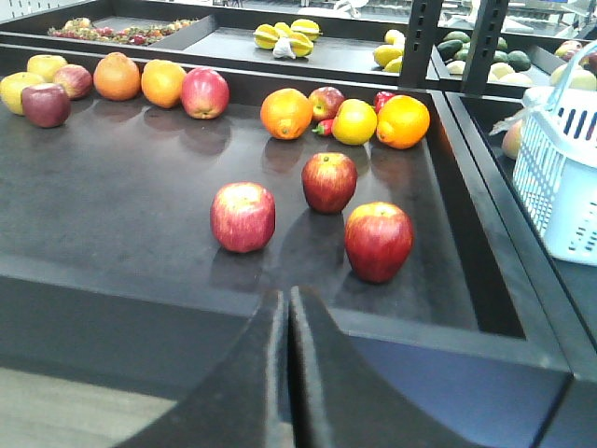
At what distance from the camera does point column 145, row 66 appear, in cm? 102.8 centimeters or so.
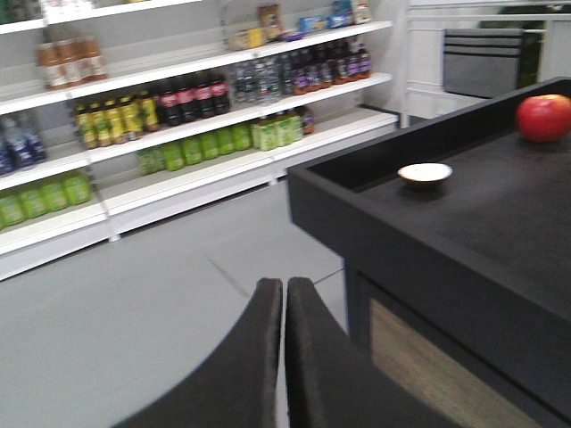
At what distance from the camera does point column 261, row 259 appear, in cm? 190.3 centimeters or so.
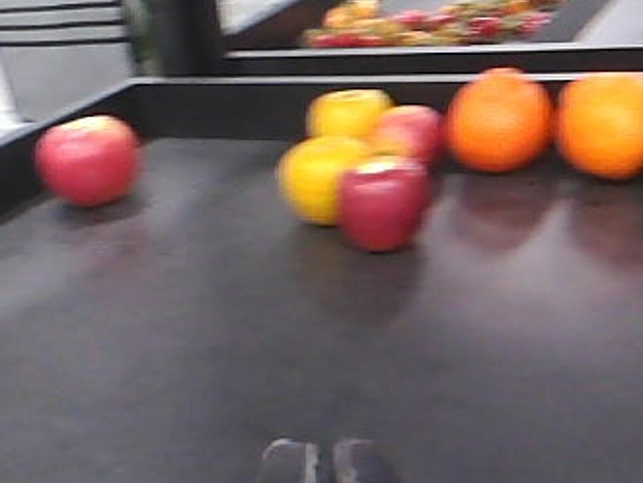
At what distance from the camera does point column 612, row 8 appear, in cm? 146.6 centimeters or so.
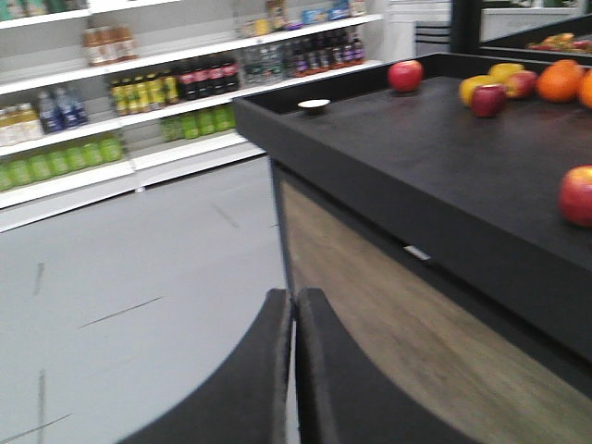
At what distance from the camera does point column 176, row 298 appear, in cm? 184.7 centimeters or so.
